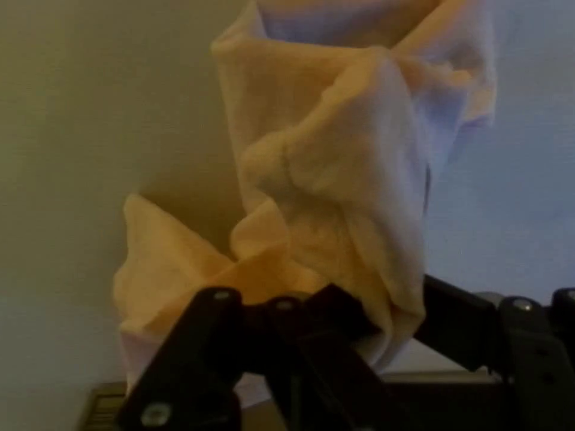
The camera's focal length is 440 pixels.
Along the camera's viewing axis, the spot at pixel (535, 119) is 26.6 centimetres out.
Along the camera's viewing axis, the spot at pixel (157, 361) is 9.9 centimetres out.
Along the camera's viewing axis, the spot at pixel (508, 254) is 32.2 centimetres out.
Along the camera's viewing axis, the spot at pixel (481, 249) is 31.9 centimetres out.
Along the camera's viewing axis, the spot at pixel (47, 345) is 36.7 centimetres out.
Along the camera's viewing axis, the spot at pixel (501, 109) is 26.2 centimetres out.
